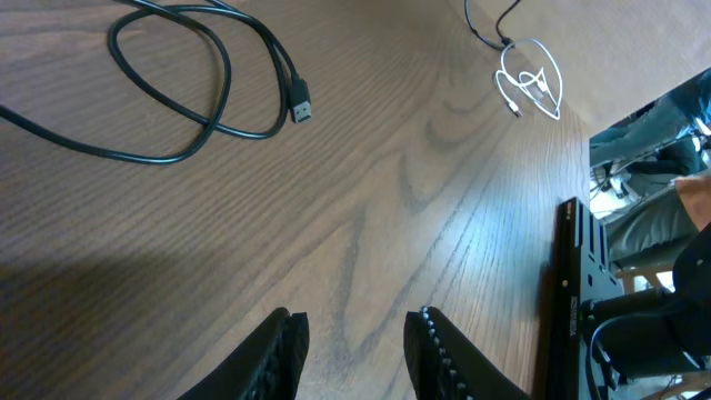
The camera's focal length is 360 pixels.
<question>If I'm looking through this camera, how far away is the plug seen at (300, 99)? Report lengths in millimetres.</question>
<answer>In this image, the depth of the plug seen at (300, 99) is roughly 269mm.</answer>
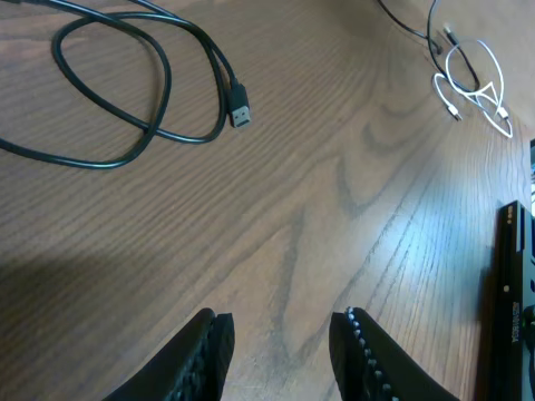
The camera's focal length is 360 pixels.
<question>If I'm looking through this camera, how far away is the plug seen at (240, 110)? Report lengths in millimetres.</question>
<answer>In this image, the depth of the plug seen at (240, 110) is roughly 269mm.</answer>
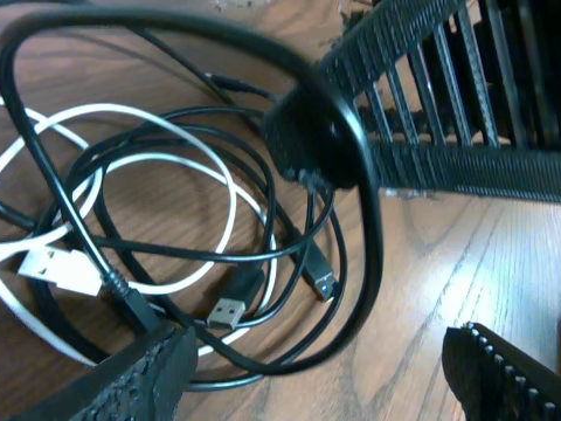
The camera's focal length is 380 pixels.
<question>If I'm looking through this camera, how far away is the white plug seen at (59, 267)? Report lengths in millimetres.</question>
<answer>In this image, the depth of the white plug seen at (59, 267) is roughly 134mm.</answer>
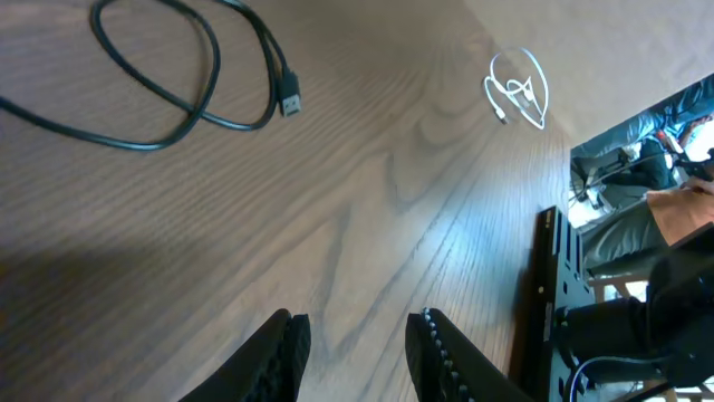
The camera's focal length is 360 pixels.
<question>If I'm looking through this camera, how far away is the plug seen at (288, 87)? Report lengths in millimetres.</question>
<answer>In this image, the depth of the plug seen at (288, 87) is roughly 266mm.</answer>
